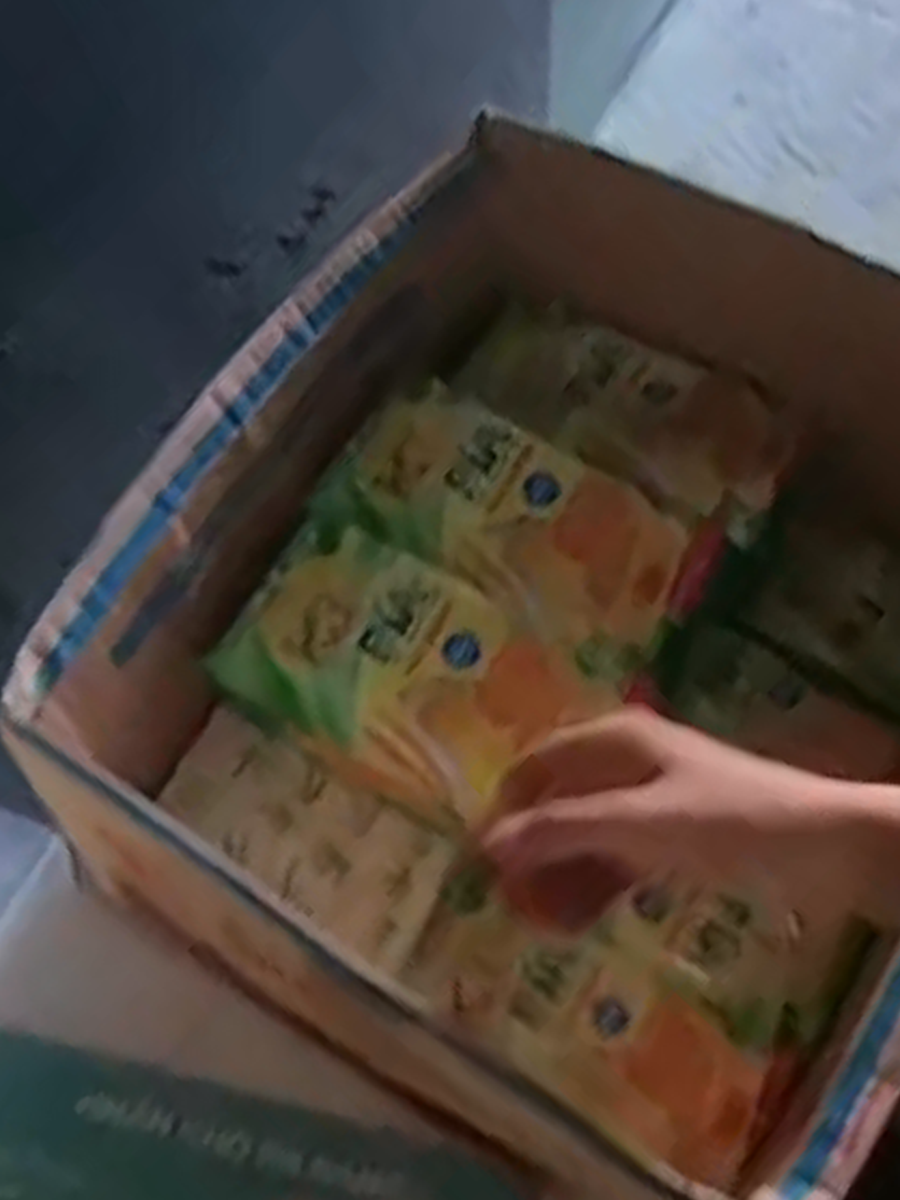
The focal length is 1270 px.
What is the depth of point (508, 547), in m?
0.67
